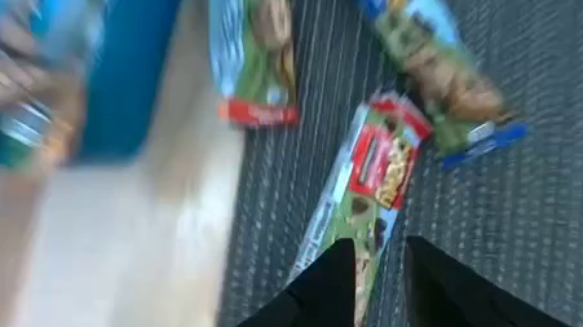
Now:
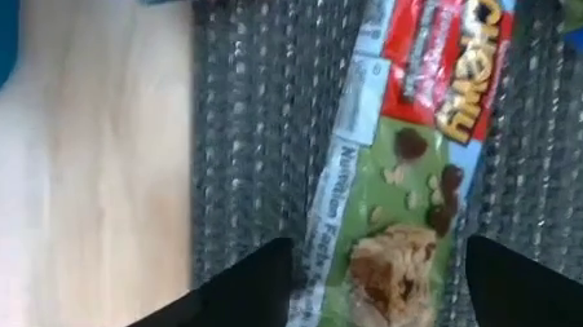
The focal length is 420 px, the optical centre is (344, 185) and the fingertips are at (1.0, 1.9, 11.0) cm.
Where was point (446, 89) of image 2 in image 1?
[381, 180]
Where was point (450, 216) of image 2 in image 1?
[378, 247]
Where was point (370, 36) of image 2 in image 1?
[345, 150]
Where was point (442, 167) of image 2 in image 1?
[375, 218]
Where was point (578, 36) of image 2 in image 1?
[446, 161]
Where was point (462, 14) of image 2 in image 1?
[390, 146]
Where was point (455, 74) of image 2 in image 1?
[386, 173]
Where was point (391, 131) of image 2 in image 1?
[351, 197]
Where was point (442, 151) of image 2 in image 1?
[376, 211]
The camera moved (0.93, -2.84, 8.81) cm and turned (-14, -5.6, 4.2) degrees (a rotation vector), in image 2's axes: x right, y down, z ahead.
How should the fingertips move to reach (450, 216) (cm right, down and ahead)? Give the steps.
Same point in image 1: (378, 247)
Lens distortion: small
Corrected for the turn = (378, 247) rotated by (14, 5.6, -4.2) degrees = (420, 140)
Parallax in y = 140 − 216 = -76 px
Pixels from centre = 140 − 185 = -45 px
Depth = (focal length × move down − pixels from centre × move ahead) / parallax = (420 × (-2.84) − (-45) × 8.81) / (-76) = (-1192.8 − (-396.45)) / (-76) = -796.35 / (-76) = 10.5 cm
Right of the camera = (x − centre x) × depth / focal length = (450 − 344) × 10.5 / 420 = 2.6 cm
Down from the camera = (y − centre y) × depth / focal length = (216 − 185) × 10.5 / 420 = 0.8 cm
Offset = (right, down, depth) − fingertips = (2.6, 0.8, 10.5) − (1.0, 1.9, 11.0) = (1.6, -1.1, -0.5) cm
Is that point where the fingertips would close? maybe
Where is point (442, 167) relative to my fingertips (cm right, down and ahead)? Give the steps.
Same point in image 1: (375, 218)
Lens distortion: small
Corrected for the turn = (375, 218) rotated by (14, 5.6, -4.2) degrees = (416, 110)
Parallax in y = 110 − 167 = -57 px
Pixels from centre = 110 − 185 = -75 px
Depth = (focal length × move down − pixels from centre × move ahead) / parallax = (420 × (-2.84) − (-75) × 8.81) / (-57) = (-1192.8 − (-660.75)) / (-57) = -532.05 / (-57) = 9.3 cm
Right of the camera = (x − centre x) × depth / focal length = (442 − 344) × 9.3 / 420 = 2.2 cm
Down from the camera = (y − centre y) × depth / focal length = (167 − 185) × 9.3 / 420 = -0.4 cm
Offset = (right, down, depth) − fingertips = (2.2, -0.4, 9.3) − (1.0, 1.9, 11.0) = (1.2, -2.3, -1.7) cm
Is that point where the fingertips would close? no
